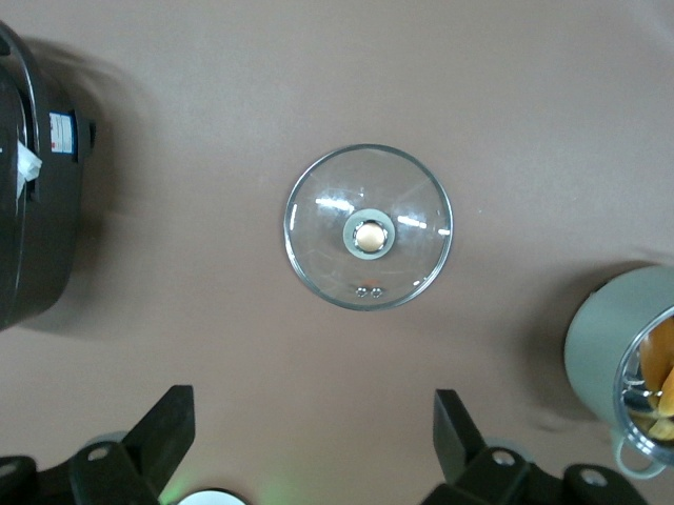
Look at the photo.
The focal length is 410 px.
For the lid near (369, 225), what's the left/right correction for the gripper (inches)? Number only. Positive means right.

+1.9

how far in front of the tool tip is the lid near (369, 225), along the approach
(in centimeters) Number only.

37.5

